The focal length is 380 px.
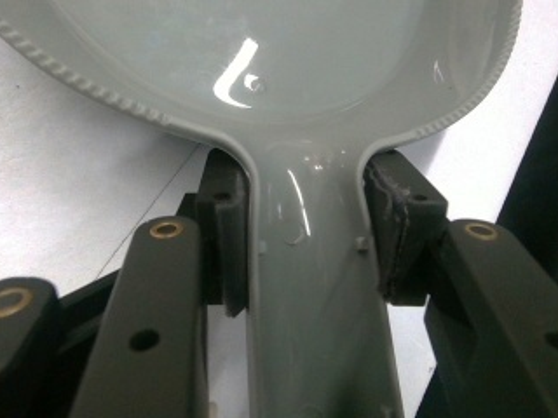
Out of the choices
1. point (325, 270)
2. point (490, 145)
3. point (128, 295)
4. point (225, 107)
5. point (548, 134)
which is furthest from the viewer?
point (548, 134)

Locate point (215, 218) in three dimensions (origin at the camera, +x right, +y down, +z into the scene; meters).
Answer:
(-0.013, 0.002, 0.079)

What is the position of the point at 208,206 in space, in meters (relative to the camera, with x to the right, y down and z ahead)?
(-0.015, -0.001, 0.079)

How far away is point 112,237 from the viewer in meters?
0.105

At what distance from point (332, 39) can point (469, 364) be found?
10.7 cm

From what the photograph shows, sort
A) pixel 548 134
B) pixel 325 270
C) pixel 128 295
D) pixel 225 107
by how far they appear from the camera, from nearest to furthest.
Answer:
pixel 128 295
pixel 325 270
pixel 225 107
pixel 548 134

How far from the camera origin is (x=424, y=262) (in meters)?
0.083

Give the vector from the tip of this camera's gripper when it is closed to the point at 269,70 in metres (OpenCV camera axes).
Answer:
(-0.007, -0.039, 0.012)

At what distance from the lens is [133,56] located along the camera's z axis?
108 millimetres

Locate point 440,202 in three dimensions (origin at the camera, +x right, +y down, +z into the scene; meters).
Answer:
(0.034, -0.001, 0.079)

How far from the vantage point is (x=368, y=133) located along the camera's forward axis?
0.108 m

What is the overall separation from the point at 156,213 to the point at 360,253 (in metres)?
0.059

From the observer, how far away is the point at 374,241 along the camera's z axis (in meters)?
0.092

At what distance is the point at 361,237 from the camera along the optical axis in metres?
0.092

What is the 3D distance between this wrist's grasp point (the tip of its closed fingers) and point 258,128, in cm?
2.1

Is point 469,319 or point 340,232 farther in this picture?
point 340,232

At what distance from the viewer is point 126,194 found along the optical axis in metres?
0.109

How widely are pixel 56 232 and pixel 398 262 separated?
89mm

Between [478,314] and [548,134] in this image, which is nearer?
[478,314]

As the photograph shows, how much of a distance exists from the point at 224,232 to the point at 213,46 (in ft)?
0.220

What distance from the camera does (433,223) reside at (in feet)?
0.261

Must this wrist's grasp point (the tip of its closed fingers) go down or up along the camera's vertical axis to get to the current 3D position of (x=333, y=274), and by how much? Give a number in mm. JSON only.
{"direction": "down", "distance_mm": 20}

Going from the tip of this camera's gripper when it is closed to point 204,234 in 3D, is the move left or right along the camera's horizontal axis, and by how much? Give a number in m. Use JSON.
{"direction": "left", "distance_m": 0.020}

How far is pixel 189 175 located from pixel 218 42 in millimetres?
43

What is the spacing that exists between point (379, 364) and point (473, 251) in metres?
0.031

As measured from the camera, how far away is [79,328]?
68 millimetres
